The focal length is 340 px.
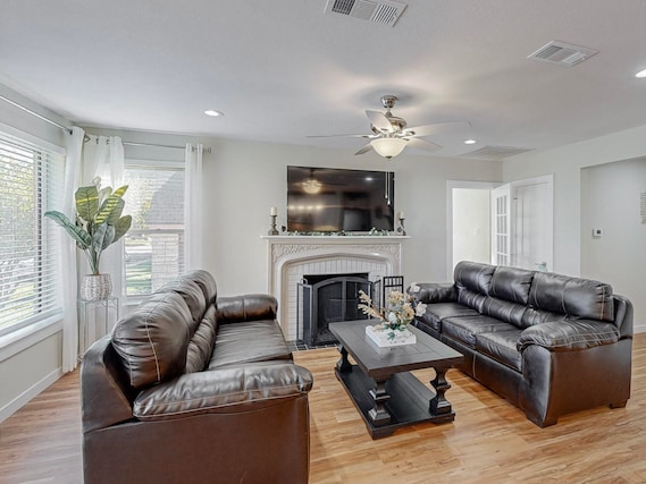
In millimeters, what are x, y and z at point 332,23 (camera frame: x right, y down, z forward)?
(49, -1182, 1809)

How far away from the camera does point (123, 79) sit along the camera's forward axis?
8.38ft

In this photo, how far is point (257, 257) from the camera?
14.2 feet

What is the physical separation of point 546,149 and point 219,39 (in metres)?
4.52

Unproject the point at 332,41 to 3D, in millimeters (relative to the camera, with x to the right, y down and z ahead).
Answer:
(54, -1187, 1981)

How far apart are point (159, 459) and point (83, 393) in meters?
0.45

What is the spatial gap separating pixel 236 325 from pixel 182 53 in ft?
7.18

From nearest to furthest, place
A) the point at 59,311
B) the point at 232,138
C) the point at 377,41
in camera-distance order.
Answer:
1. the point at 377,41
2. the point at 59,311
3. the point at 232,138

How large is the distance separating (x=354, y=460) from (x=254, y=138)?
3.55m

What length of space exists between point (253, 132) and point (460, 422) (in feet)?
11.4

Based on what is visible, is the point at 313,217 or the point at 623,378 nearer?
the point at 623,378

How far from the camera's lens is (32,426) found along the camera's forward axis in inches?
96.3

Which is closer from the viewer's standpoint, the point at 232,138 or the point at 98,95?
the point at 98,95

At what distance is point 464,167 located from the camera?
5.23m

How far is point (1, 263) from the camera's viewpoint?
106 inches

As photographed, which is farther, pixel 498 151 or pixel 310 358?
pixel 498 151

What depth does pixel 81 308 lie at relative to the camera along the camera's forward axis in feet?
11.6

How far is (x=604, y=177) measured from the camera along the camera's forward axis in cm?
435

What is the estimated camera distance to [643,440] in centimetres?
218

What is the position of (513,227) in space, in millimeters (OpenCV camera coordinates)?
(2906, -225, 5075)

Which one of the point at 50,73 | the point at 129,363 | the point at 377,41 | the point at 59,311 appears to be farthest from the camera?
the point at 59,311

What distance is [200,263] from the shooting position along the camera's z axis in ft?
13.0

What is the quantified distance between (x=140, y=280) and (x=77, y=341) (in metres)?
0.83
